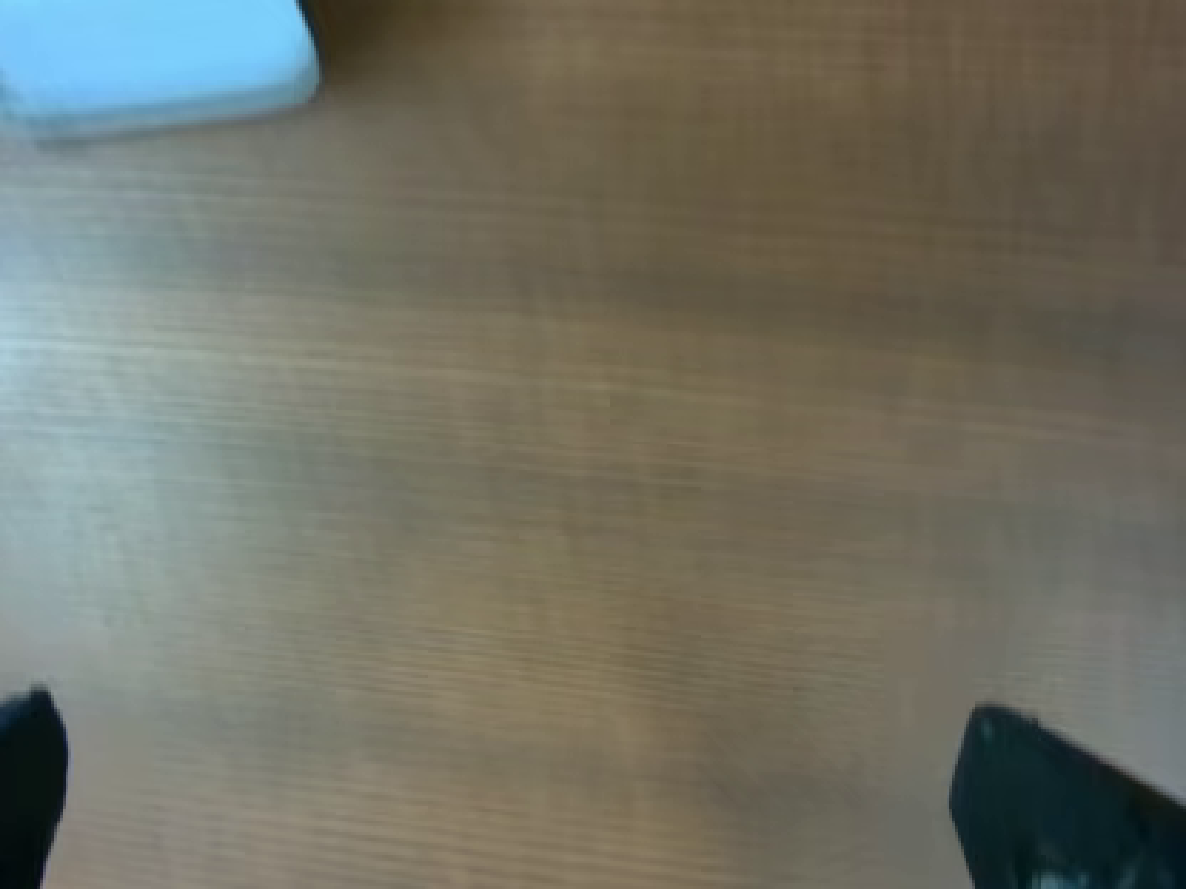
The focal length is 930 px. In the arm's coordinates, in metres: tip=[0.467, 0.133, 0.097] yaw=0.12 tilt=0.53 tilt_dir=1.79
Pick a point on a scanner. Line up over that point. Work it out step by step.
Scanner: pixel (49, 12)
Going straight down, the gripper lands at: (541, 617)
Error right in the image ≈ -0.094 m
Error up in the image ≈ 0.119 m
Image right, in the arm's axes = (cos(yaw), sin(yaw)) = (cos(0.12), sin(0.12)) = (0.993, 0.120)
Image up, in the arm's axes = (-sin(yaw), cos(yaw)) = (-0.120, 0.993)
Move = error right × image right + error up × image up = -0.094 × (0.993, 0.120) + 0.119 × (-0.120, 0.993) = (-0.108, 0.107) m
Goal = tip + move = (0.467, 0.133) + (-0.108, 0.107) = (0.359, 0.240) m
Length of the move = √((-0.108)² + 0.107²) = 0.152 m
Lined up before the move (within 0.02 m)? 0.152 ≥ 0.02, so no
